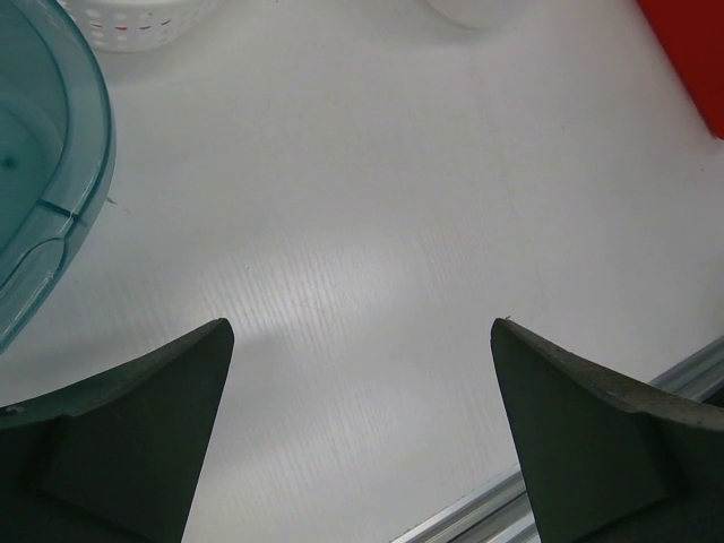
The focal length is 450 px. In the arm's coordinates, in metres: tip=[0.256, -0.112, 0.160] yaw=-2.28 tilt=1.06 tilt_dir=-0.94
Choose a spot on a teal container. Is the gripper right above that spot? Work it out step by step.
Teal container: at (71, 183)
Where the gripper would land: (273, 333)
Error right in the image ~ -0.100 m
Error up in the image ~ 0.059 m
Image right, in the arm's axes = (cos(yaw), sin(yaw)) = (cos(-2.28), sin(-2.28)) = (-0.651, -0.759)
Image up, in the arm's axes = (-sin(yaw), cos(yaw)) = (0.759, -0.651)
Move = error right * image right + error up * image up = -0.100 * (-0.651, -0.759) + 0.059 * (0.759, -0.651) = (0.110, 0.037) m
Target = tip + move = (0.256, -0.112) + (0.110, 0.037) = (0.366, -0.075) m
Length of the move = sqrt(0.110**2 + 0.037**2) = 0.116 m
Lined up (within 0.02 m)? 0.116 >= 0.02, so no
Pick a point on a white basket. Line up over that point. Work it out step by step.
White basket: at (114, 25)
Where the gripper would land: (273, 333)
Error right in the image ~ -0.094 m
Error up in the image ~ 0.147 m
Image right, in the arm's axes = (cos(yaw), sin(yaw)) = (cos(-2.28), sin(-2.28)) = (-0.651, -0.759)
Image up, in the arm's axes = (-sin(yaw), cos(yaw)) = (0.759, -0.651)
Move = error right * image right + error up * image up = -0.094 * (-0.651, -0.759) + 0.147 * (0.759, -0.651) = (0.173, -0.024) m
Target = tip + move = (0.256, -0.112) + (0.173, -0.024) = (0.429, -0.136) m
Length of the move = sqrt(0.173**2 + (-0.024)**2) = 0.175 m
Lined up before the move (within 0.02 m)? 0.175 >= 0.02, so no
